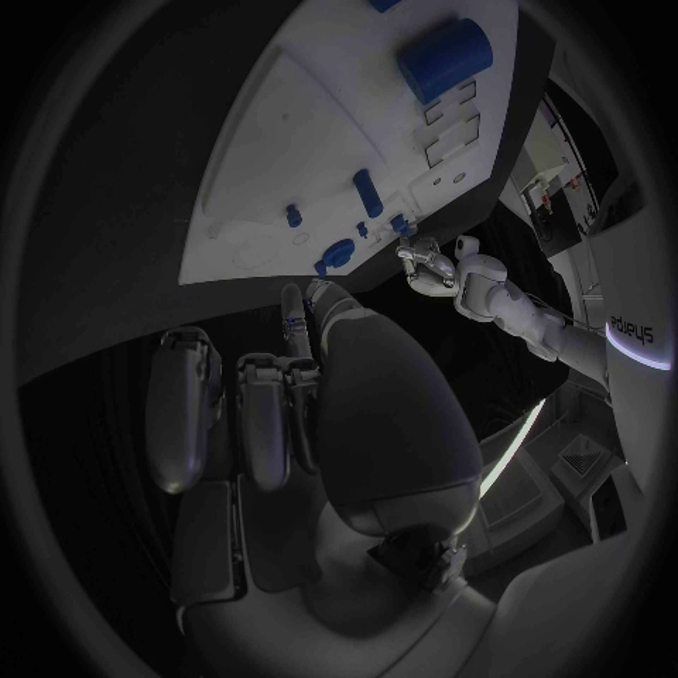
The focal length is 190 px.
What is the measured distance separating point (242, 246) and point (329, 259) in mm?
155

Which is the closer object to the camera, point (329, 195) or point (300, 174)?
point (300, 174)

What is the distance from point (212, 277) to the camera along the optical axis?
0.213m

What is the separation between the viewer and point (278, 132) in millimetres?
89

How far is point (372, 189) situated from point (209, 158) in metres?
0.137

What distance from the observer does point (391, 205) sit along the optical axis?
0.247 meters

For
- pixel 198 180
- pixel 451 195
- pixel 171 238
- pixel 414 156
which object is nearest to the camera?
pixel 198 180

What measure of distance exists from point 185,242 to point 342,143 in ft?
0.521

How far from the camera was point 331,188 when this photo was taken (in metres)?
0.160

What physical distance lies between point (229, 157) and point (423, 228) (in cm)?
44.2

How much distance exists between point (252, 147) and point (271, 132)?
0.57 inches

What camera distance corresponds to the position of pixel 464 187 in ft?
0.842

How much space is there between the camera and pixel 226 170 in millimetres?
94

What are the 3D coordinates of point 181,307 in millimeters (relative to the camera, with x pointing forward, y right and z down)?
(234, -231, -38)

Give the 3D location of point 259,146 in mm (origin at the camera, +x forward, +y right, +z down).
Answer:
(92, -47, -97)

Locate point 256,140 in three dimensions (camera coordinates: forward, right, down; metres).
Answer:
(0.087, -0.047, -0.097)

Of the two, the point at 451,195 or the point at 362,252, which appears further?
the point at 362,252

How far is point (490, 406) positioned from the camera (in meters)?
0.966

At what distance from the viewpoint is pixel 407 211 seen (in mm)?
280

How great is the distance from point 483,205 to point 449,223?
12.2 cm

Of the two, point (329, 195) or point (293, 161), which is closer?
point (293, 161)

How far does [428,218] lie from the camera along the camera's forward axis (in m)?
0.363

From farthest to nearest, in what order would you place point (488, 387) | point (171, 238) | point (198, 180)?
1. point (488, 387)
2. point (171, 238)
3. point (198, 180)
